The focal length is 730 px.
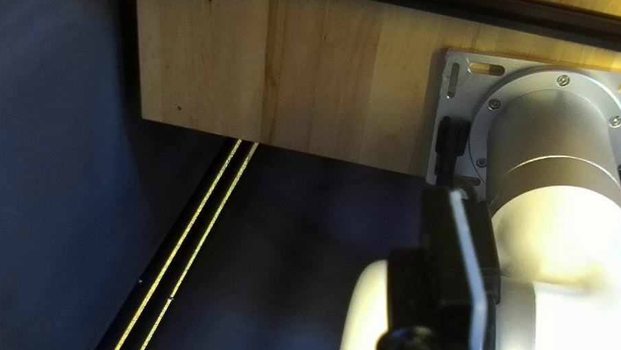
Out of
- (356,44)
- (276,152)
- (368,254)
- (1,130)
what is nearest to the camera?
(1,130)

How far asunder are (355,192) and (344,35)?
447mm

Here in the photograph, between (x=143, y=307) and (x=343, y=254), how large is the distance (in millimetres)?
254

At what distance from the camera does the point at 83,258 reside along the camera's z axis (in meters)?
0.66

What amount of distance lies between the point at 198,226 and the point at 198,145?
0.10 metres

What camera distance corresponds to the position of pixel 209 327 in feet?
2.62

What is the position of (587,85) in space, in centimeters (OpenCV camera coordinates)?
(20.4, -6.6, 52.8)

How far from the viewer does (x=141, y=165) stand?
74.1 centimetres

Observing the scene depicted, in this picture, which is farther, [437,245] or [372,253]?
[372,253]

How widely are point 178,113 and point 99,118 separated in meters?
0.07

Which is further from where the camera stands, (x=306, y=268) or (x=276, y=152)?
(x=276, y=152)

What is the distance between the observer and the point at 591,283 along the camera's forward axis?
353mm

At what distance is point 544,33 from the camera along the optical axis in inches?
21.04

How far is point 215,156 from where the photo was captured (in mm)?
992

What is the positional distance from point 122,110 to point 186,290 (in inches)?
9.78

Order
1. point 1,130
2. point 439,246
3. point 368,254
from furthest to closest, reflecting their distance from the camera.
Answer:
point 368,254, point 1,130, point 439,246

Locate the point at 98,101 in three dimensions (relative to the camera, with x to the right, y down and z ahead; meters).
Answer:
(-0.174, -0.060, 0.624)

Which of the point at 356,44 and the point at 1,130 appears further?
the point at 356,44

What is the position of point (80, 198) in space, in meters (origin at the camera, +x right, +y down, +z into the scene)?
(-0.192, 0.021, 0.626)

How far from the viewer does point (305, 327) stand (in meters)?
0.82

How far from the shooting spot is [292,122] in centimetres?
62.9

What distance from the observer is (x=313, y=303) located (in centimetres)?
84.7

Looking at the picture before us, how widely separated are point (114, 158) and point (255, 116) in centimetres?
14.0
